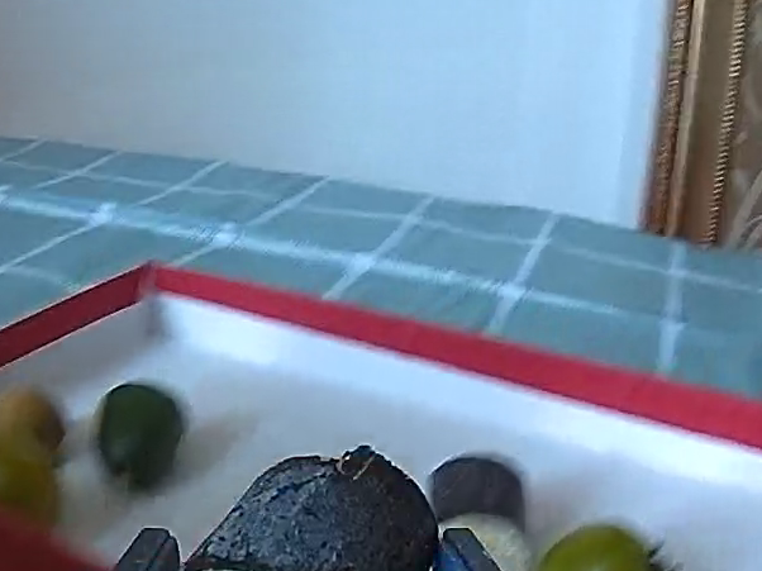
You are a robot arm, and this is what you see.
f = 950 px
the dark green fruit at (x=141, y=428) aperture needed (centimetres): 2.9
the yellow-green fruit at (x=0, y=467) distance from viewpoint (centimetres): 27.3
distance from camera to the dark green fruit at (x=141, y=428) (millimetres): 314
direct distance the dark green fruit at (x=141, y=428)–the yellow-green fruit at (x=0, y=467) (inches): 2.2
